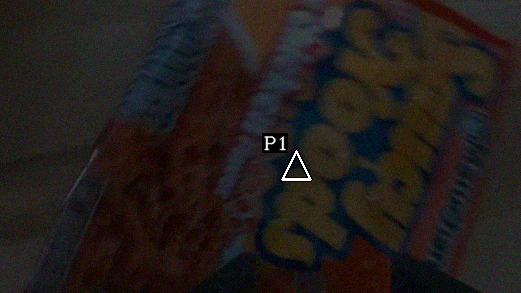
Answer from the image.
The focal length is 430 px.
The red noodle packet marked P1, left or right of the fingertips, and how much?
left by 0.3 in

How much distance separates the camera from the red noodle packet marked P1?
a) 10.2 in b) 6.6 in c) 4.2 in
c

